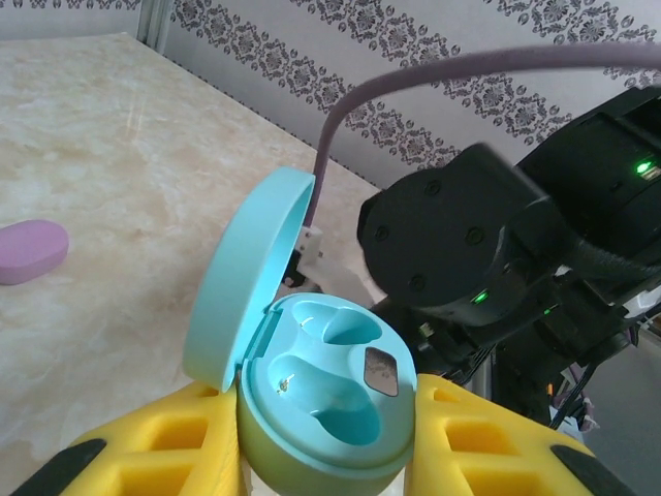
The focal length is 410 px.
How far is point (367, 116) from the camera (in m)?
0.72
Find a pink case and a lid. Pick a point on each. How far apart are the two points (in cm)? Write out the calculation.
Pink case: at (33, 245), depth ~ 30.4 cm
Lid: at (249, 262), depth ~ 6.9 cm
Offset across the image ~ 20.7 cm
Depth offset = 30.4 - 6.9 = 23.5 cm
Straight-line distance = sqrt(offset across the image**2 + depth offset**2) = sqrt(20.7**2 + 23.5**2) = 31.3 cm
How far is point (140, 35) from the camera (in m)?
0.75
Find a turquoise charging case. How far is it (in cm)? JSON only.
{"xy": [326, 412], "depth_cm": 8.5}
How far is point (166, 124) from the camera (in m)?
0.55
